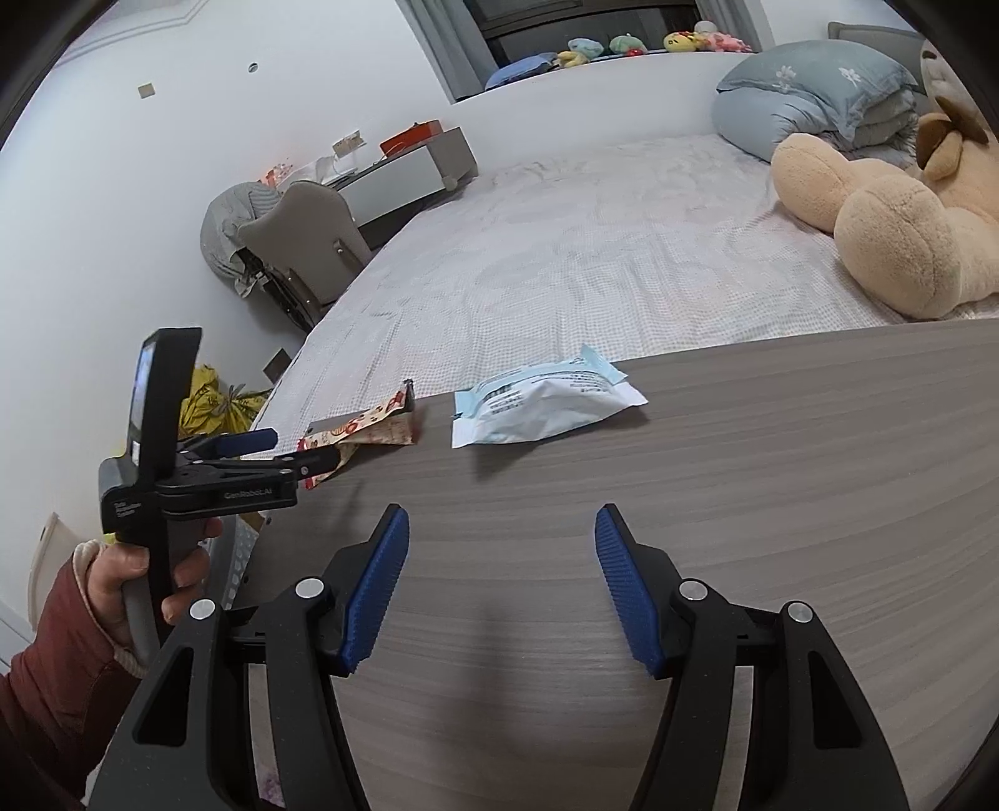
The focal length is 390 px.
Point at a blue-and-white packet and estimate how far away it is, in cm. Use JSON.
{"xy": [525, 403], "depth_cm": 21.6}
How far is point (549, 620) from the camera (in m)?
0.165
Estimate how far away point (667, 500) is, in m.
0.182
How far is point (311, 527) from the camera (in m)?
0.266
